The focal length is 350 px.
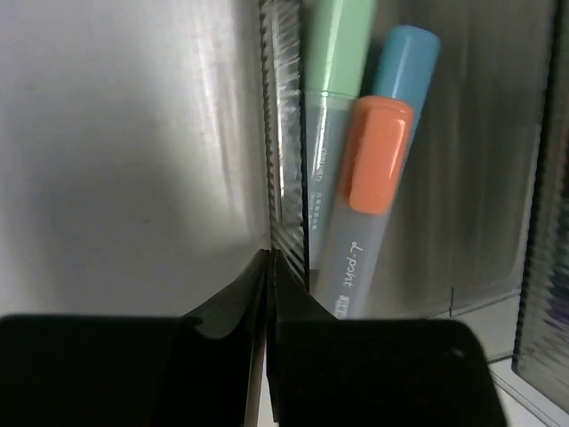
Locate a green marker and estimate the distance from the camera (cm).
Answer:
(334, 53), 12.8 cm

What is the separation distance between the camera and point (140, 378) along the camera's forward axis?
0.100ft

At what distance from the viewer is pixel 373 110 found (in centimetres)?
12.8

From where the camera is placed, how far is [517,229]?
21.9cm

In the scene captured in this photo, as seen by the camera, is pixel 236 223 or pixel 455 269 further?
pixel 455 269

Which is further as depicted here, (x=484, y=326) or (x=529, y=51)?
(x=484, y=326)

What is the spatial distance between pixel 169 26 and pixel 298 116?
0.204ft

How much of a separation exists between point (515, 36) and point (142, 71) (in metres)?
0.188

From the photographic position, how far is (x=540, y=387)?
0.151 meters

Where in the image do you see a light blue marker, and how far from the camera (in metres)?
[404,53], 0.132 metres

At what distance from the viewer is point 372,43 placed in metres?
0.160

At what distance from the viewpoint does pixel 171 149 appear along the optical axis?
0.486ft

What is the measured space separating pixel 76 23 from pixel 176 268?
105mm

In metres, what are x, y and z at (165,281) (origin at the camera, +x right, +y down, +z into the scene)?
(-0.056, 0.029, 0.162)

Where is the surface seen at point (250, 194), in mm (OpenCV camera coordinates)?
(-16, -11, 164)

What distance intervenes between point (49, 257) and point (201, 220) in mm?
64

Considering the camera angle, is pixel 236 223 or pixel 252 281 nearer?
pixel 252 281

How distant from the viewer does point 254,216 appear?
167 millimetres

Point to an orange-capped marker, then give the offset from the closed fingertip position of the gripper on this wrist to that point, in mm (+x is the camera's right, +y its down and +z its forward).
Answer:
(378,156), offset (41, -40, -19)

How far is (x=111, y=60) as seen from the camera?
0.133 meters
